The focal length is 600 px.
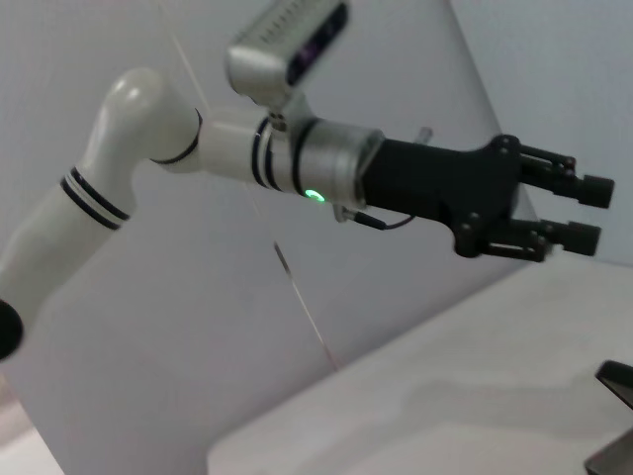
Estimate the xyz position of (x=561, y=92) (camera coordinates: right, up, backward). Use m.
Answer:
(0.306, 0.189, -0.779)

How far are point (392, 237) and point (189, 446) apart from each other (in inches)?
16.97

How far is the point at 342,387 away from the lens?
792 millimetres

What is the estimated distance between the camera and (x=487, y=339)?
28.89 inches

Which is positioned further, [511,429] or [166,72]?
[166,72]

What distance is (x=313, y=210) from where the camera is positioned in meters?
0.885

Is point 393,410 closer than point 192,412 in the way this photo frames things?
Yes

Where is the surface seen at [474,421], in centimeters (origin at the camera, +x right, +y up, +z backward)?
(14.7, -17.8, -58.9)

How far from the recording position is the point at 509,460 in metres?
0.520

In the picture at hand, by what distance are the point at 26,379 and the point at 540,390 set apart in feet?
2.163

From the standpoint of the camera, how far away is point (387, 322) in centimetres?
93.0

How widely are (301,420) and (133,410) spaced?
0.262 m

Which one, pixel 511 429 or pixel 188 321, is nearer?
pixel 511 429

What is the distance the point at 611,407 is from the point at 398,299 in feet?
1.397

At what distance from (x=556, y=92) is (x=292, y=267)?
0.432m

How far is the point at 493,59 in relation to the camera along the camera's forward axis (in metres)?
0.877

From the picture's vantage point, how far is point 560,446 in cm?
50.8

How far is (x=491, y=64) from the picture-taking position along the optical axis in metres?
0.887

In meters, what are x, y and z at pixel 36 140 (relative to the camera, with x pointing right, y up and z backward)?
(-0.373, 0.129, -0.787)

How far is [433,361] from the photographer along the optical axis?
737mm

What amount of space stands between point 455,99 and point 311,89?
22.5cm
